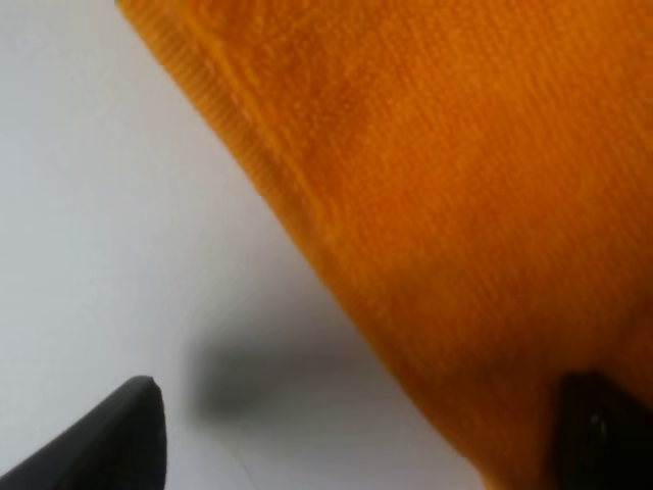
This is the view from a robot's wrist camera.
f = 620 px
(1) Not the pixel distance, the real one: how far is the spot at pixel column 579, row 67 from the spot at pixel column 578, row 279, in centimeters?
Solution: approx 3.6 cm
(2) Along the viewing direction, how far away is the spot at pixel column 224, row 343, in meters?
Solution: 0.127 m.
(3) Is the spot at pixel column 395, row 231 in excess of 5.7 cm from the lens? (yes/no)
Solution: Yes.
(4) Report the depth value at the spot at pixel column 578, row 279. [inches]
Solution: Roughly 4.3 in from the viewpoint.
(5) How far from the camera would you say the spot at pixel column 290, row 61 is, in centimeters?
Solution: The camera is 10.6 cm from the spot at pixel column 290, row 61.
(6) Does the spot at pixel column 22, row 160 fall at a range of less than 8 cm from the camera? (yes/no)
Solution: No.
